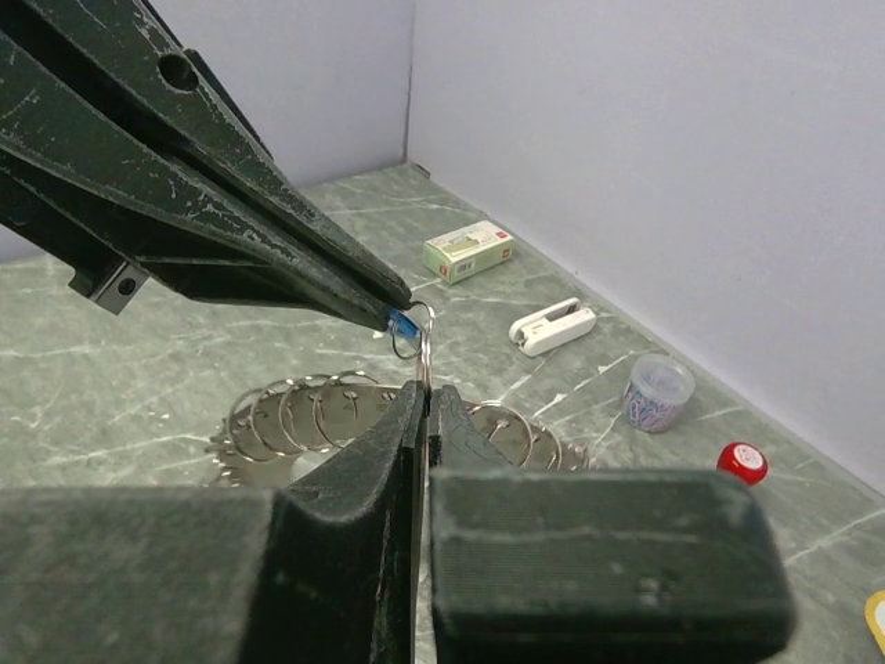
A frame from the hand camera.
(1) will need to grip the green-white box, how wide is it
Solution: Something like 2.3 inches.
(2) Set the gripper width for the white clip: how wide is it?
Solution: roughly 1.8 inches
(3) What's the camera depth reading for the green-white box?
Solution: It's roughly 27.0 inches from the lens.
